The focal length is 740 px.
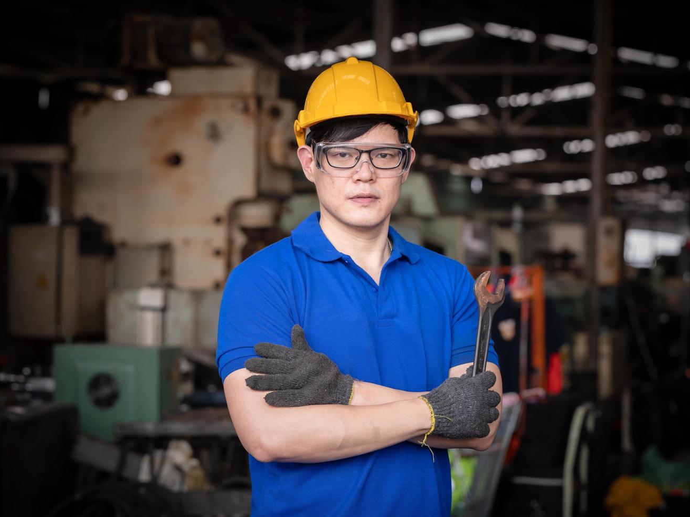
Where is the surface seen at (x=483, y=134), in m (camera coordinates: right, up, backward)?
(1.86, 1.65, -9.90)

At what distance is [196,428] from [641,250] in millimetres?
25061

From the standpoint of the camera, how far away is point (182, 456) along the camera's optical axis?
3025 millimetres

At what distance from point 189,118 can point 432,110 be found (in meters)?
8.94

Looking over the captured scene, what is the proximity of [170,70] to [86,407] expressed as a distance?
1.70m

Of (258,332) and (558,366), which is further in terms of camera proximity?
(558,366)

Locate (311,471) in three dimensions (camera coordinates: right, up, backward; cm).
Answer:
(-6, -35, -123)

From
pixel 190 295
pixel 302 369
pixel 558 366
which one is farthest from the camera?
pixel 558 366

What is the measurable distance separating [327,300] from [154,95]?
2.73 m

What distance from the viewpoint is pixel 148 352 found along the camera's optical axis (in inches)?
117

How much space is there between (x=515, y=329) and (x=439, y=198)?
186 centimetres

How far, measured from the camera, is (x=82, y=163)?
147 inches

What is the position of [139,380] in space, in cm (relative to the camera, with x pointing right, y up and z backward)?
(-82, -49, -298)

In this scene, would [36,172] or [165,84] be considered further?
[165,84]

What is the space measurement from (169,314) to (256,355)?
2381mm

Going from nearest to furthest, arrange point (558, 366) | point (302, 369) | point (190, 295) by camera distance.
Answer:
point (302, 369) → point (190, 295) → point (558, 366)

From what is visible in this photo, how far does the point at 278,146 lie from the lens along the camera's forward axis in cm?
357

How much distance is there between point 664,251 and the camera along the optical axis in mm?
25825

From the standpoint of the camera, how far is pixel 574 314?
6520 millimetres

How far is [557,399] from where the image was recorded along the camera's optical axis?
3421 mm

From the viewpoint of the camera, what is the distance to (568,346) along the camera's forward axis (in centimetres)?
556

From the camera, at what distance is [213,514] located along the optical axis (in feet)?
9.23

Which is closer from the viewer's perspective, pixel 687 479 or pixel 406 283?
pixel 406 283
